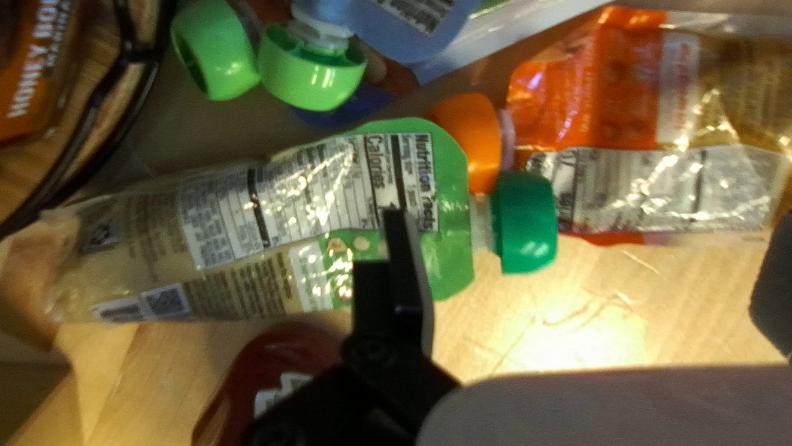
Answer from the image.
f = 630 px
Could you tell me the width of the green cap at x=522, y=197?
1.8 cm.

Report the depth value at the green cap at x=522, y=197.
18.6 cm.

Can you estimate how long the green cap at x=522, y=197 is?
3.0 cm.

